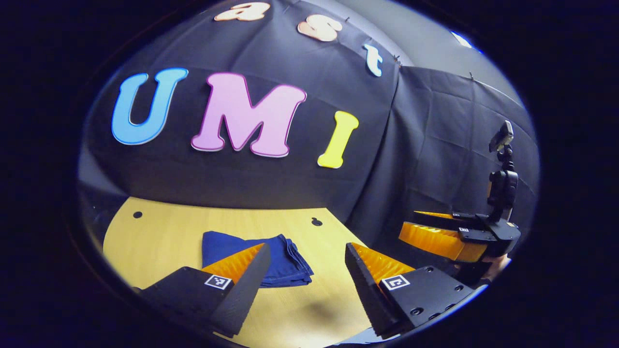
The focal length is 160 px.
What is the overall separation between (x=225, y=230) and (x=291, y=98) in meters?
0.583

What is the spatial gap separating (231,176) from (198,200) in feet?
0.601

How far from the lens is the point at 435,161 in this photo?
1.858ft

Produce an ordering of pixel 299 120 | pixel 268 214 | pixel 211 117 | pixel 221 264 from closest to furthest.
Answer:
pixel 221 264
pixel 211 117
pixel 299 120
pixel 268 214

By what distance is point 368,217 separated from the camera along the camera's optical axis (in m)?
0.805

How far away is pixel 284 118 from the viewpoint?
45.5 cm

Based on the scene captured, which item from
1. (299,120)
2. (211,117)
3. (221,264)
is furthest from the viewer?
(299,120)

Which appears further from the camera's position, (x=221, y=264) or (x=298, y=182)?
(x=298, y=182)

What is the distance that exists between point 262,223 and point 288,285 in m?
0.310

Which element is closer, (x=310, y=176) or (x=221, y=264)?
(x=221, y=264)

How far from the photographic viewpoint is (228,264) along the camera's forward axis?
3.53 inches

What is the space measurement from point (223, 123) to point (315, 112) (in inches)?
12.20

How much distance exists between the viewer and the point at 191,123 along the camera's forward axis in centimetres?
35.1

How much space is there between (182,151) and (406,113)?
1.005m

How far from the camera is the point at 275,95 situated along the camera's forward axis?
0.407 metres

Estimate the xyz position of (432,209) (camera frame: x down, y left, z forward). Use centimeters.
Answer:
(18.2, -61.4, 58.0)

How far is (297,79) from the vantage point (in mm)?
403

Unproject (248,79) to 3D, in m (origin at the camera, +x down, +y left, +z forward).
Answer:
(-0.328, 0.179, 0.346)

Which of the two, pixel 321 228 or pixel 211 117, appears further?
pixel 321 228

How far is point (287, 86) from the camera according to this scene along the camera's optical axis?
0.404 meters

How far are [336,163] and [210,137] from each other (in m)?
0.500

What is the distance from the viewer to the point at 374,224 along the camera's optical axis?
0.791m

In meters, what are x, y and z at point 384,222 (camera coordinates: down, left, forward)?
(0.288, -0.416, 0.756)
